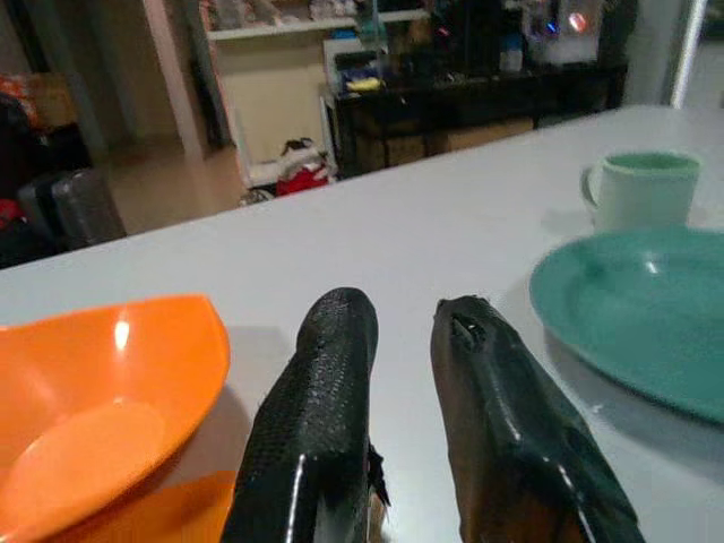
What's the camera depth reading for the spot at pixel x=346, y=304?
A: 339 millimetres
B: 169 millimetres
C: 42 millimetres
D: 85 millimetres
D

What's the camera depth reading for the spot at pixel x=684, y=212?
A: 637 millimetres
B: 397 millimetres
B

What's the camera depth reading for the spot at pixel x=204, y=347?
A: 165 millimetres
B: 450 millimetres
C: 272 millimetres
C

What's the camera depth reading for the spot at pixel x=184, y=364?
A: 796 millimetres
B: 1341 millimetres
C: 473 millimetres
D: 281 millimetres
D

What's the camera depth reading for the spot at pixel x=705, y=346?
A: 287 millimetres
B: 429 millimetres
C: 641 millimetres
A

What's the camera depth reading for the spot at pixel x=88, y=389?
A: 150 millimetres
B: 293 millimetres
B

